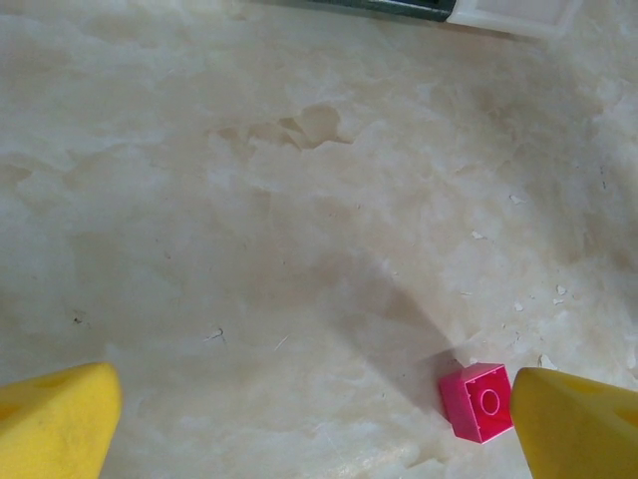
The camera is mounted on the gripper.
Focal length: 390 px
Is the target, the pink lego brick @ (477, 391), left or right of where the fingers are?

Right

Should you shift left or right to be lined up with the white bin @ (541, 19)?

Right

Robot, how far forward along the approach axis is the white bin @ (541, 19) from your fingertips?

26.4 cm

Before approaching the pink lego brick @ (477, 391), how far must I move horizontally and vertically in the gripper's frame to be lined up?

8.6 cm right, 9.0 cm down

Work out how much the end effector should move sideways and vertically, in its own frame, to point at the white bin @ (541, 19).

16.8 cm right, 9.5 cm up

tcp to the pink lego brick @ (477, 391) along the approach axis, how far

8.3 cm

